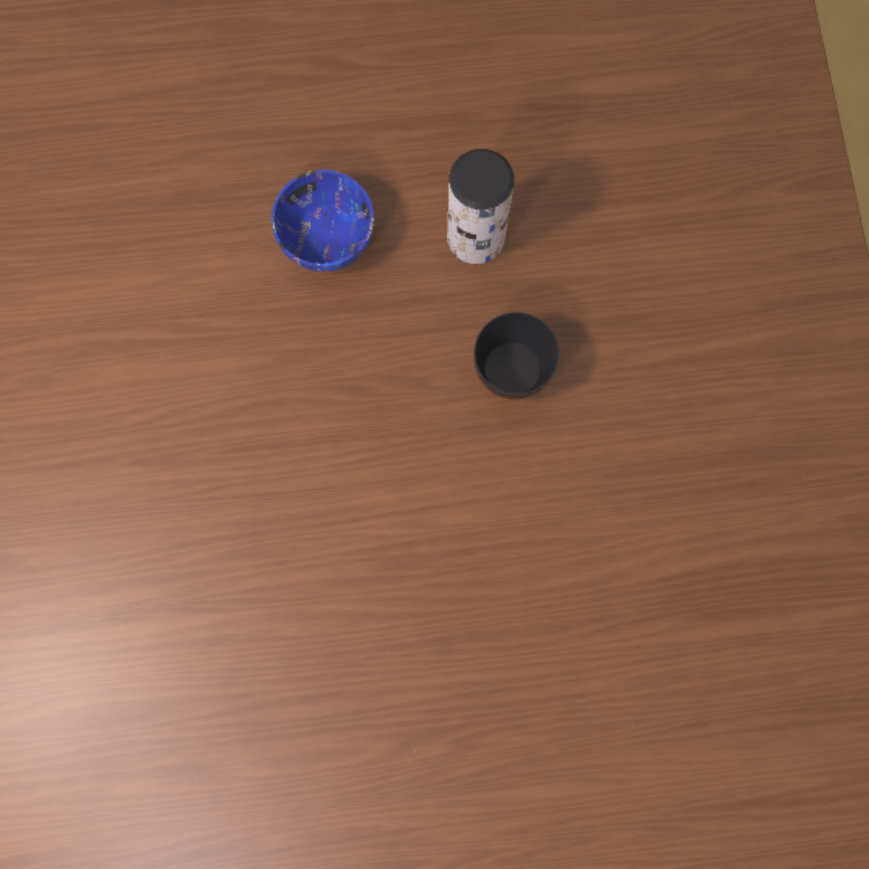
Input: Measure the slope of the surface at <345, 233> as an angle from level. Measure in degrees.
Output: ~0 degrees.
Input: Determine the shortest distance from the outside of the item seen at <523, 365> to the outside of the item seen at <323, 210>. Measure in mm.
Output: ~129 mm.
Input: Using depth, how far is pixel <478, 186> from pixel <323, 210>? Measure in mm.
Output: ~191 mm.
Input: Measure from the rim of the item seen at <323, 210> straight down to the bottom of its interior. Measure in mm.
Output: ~42 mm.
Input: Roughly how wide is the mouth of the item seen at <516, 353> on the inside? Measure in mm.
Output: ~71 mm.
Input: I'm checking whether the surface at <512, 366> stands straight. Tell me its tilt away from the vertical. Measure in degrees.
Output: ~90 degrees.
